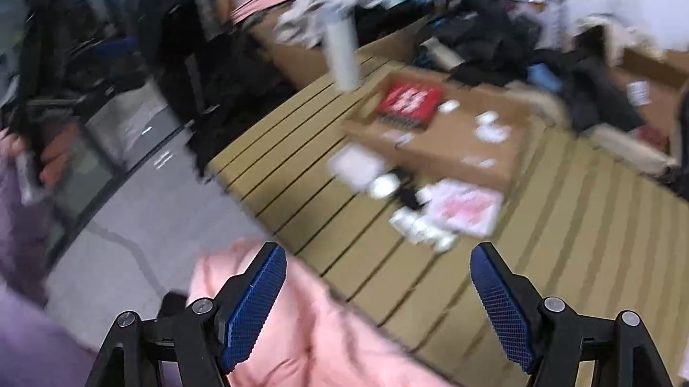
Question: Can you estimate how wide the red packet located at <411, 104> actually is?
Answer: 11.5 centimeters

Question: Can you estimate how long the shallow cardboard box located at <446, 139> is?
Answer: 33.7 centimeters

